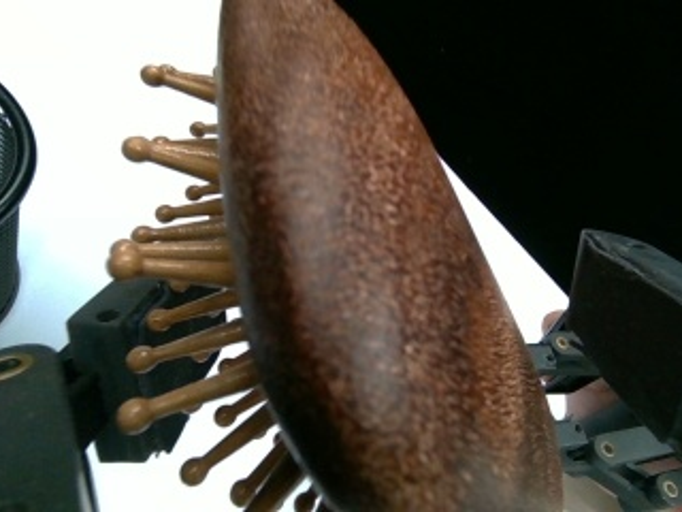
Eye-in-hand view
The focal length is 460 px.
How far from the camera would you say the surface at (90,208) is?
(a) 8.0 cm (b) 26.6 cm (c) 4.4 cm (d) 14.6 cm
(b) 26.6 cm
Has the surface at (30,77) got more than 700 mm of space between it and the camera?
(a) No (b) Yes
(a) No
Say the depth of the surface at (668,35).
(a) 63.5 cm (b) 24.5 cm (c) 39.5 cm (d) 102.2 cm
(a) 63.5 cm
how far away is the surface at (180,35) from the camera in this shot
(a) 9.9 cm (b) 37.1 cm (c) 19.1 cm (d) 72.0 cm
(b) 37.1 cm
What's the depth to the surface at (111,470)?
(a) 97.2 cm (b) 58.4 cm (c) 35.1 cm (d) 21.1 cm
(d) 21.1 cm
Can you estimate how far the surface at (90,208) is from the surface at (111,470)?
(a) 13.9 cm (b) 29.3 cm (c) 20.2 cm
(a) 13.9 cm
